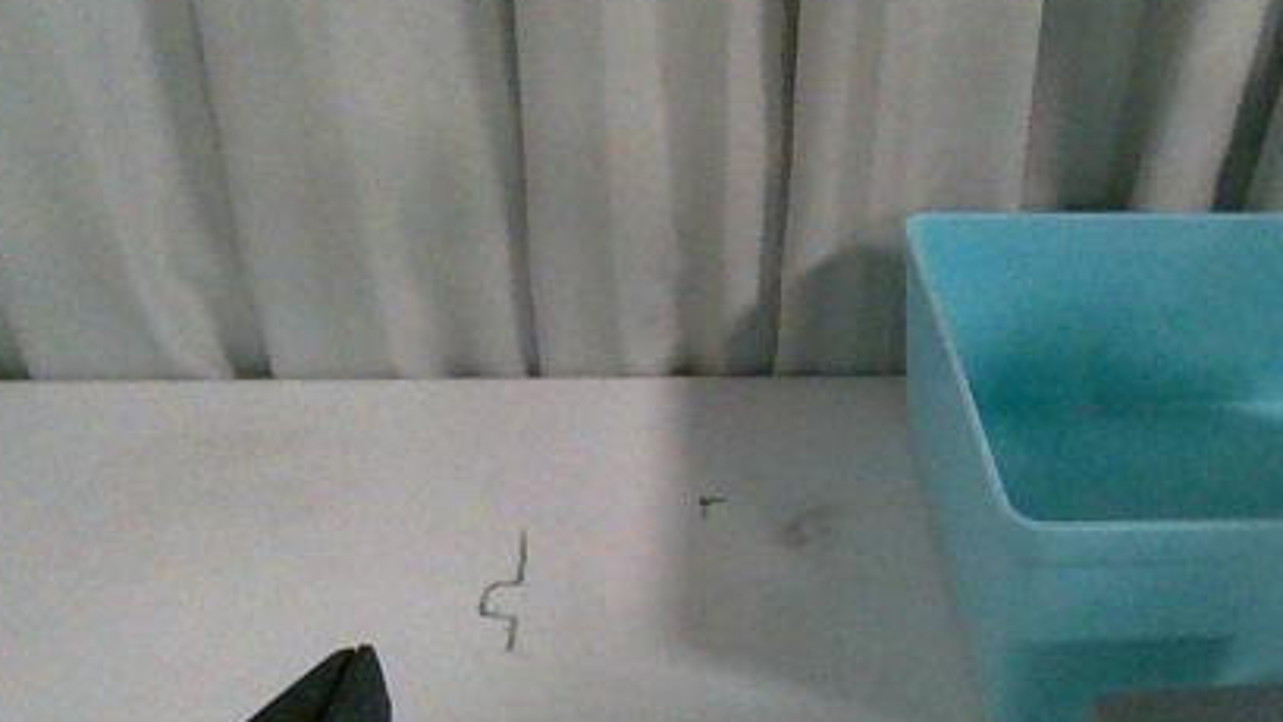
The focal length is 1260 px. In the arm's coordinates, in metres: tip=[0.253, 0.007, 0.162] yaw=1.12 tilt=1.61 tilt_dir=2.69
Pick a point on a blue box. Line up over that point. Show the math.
Blue box: pixel (1127, 538)
Spot straight below the gripper: below the image
Error right in the image ≈ 0.110 m
Error up in the image ≈ 0.233 m
Image right, in the arm's axes = (cos(yaw), sin(yaw)) = (cos(1.12), sin(1.12)) = (0.436, 0.900)
Image up, in the arm's axes = (-sin(yaw), cos(yaw)) = (-0.900, 0.436)
Move = error right × image right + error up × image up = 0.110 × (0.436, 0.900) + 0.233 × (-0.900, 0.436) = (-0.162, 0.201) m
New position = tip + move = (0.253, 0.007) + (-0.162, 0.201) = (0.091, 0.208) m
Distance to move = √((-0.162)² + 0.201²) = 0.258 m
Already lined up (within 0.02 m)? 0.258 ≥ 0.02, so no
